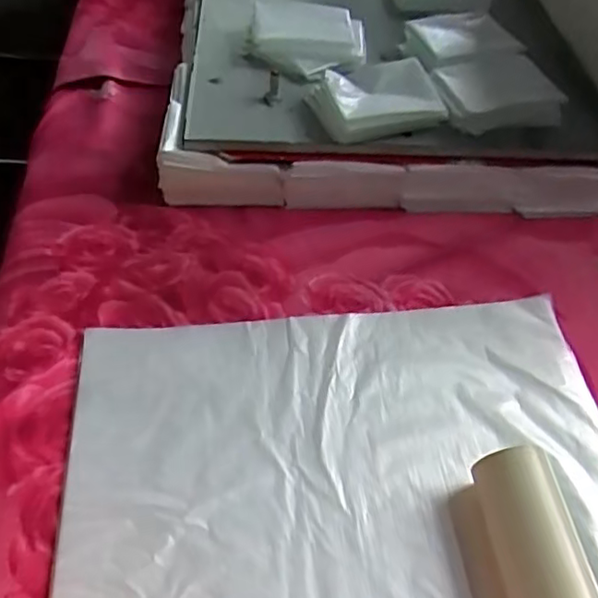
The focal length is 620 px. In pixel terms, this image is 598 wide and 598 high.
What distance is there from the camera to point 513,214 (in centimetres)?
47.6

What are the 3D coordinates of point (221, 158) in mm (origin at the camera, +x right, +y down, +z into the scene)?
(-55, -100, 444)

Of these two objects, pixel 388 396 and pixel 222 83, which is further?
pixel 222 83

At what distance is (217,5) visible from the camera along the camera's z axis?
62.4 centimetres

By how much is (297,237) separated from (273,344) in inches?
3.69

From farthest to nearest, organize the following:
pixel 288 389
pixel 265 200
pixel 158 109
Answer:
pixel 158 109, pixel 265 200, pixel 288 389

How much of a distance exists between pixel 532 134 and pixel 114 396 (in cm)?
36.1

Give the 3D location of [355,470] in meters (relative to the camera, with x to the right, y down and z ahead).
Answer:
(0.031, 0.093, 0.340)

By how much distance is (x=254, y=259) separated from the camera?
0.42 m

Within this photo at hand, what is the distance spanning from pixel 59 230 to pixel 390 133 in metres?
0.25

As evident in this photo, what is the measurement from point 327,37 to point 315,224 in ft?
0.52

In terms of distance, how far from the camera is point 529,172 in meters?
0.45

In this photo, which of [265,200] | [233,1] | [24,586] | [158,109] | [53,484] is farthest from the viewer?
[233,1]

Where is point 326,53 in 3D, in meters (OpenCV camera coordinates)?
(0.022, -0.194, 0.493)

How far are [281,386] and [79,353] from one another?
124mm

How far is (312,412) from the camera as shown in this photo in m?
0.36

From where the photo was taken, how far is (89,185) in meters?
0.47

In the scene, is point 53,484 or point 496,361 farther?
point 496,361

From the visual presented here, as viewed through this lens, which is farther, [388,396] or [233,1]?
[233,1]

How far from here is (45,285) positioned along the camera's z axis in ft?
1.34

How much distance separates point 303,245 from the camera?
17.20 inches

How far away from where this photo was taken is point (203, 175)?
44.7cm

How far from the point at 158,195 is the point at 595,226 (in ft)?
1.08
